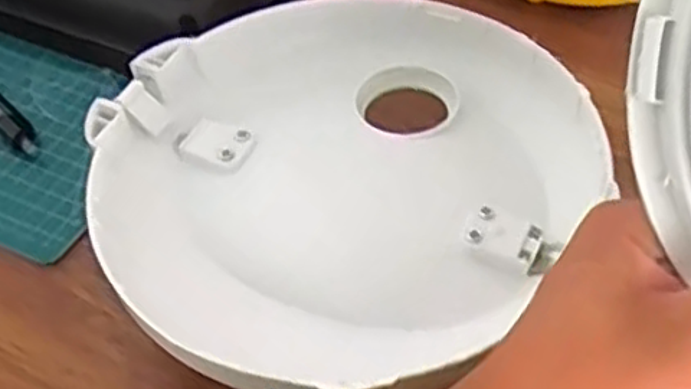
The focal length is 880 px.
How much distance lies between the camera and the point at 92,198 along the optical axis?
347 millimetres

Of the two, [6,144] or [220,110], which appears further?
[6,144]

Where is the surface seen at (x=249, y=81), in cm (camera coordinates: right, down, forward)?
(-4.3, -5.1, 40.1)

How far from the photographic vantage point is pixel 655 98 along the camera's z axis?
0.244 metres

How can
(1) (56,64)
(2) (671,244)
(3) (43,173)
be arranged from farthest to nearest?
(1) (56,64)
(3) (43,173)
(2) (671,244)

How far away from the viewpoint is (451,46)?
408 millimetres

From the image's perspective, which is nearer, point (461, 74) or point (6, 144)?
point (461, 74)

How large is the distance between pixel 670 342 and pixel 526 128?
0.524 ft

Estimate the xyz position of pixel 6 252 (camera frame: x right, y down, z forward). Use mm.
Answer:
(-154, 27, 407)

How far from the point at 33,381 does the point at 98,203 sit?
83 millimetres

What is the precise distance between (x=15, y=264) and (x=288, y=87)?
0.147 metres

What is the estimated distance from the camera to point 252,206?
0.373 meters

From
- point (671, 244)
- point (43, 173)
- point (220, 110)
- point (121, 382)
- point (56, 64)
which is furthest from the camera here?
point (56, 64)

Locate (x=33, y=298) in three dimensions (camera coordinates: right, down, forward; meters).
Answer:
(-0.136, 0.046, 0.391)

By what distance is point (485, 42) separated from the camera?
1.330ft

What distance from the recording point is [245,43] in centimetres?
40.9

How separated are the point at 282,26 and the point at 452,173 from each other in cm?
10.9

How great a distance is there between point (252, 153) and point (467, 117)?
3.80 inches

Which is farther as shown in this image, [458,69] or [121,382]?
[458,69]

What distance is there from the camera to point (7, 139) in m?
0.444

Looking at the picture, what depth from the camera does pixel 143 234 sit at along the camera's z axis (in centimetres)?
34.9

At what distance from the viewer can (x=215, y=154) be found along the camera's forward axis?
0.380m

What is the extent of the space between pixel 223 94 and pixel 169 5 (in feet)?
0.334
